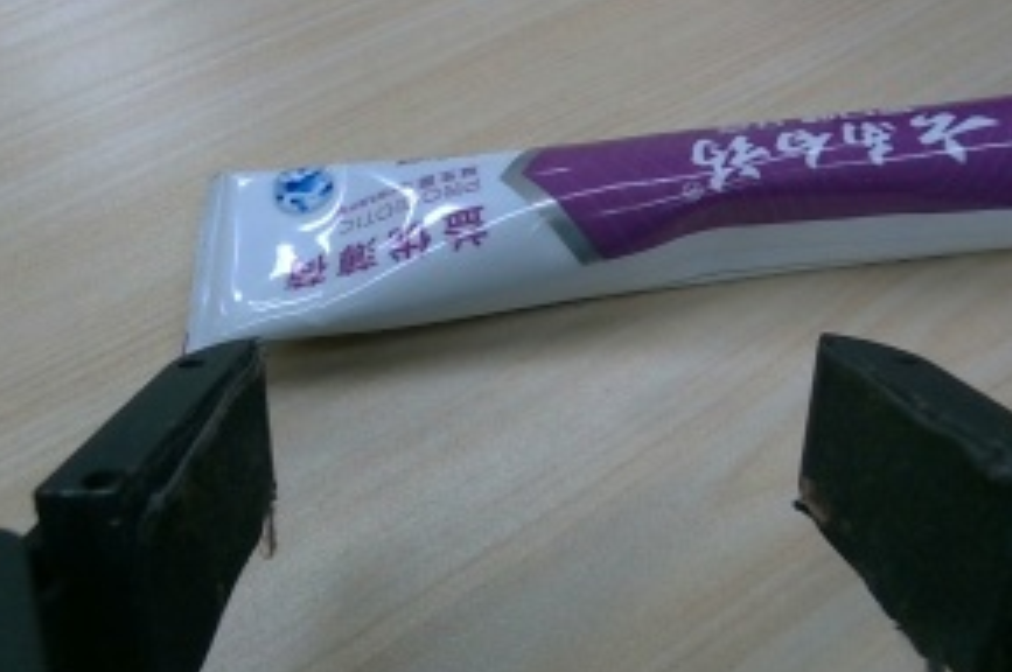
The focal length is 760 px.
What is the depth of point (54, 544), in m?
0.06
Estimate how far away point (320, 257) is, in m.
0.14
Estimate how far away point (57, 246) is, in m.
0.16
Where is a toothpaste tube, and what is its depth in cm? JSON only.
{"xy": [362, 246], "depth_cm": 14.3}
